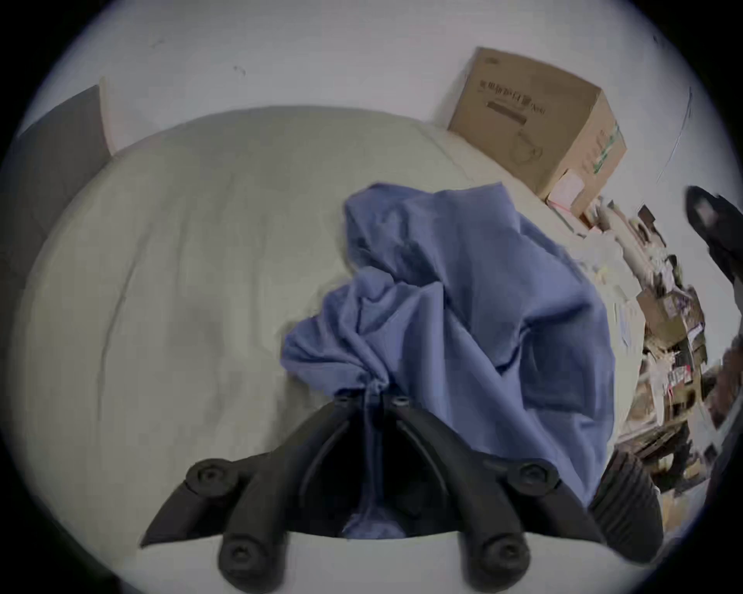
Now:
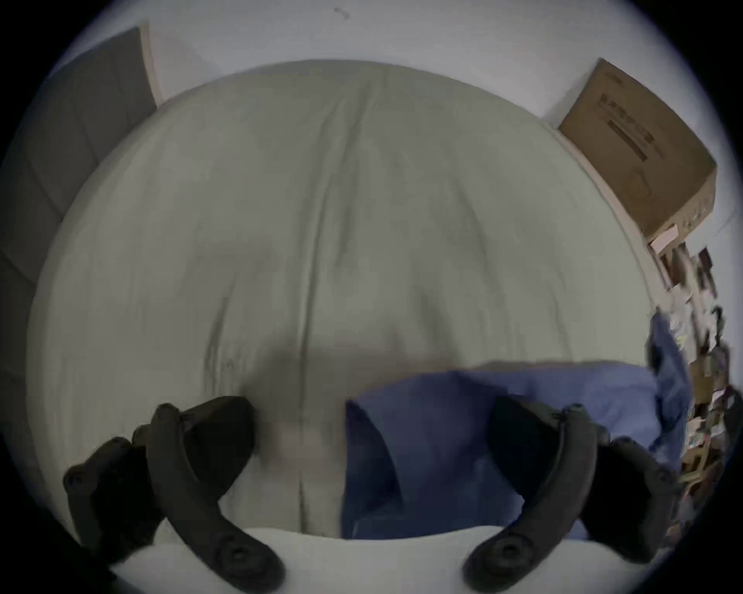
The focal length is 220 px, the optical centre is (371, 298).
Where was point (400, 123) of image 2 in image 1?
[224, 151]
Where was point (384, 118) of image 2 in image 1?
[218, 150]
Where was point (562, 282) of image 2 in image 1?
[272, 196]
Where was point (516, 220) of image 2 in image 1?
[255, 177]
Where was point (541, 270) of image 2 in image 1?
[253, 194]
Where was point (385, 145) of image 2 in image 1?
[203, 166]
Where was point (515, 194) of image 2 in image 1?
[270, 166]
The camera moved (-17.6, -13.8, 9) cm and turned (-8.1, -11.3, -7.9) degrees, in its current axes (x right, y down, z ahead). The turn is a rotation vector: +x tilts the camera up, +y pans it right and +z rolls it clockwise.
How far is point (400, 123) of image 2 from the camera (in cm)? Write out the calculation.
Match in image 1: (224, 151)
Lens distortion: too large to triangulate
Depth ~ 15.9 cm
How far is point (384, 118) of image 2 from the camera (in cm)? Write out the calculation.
Match in image 1: (218, 150)
Lens distortion: too large to triangulate
Depth ~ 16.0 cm
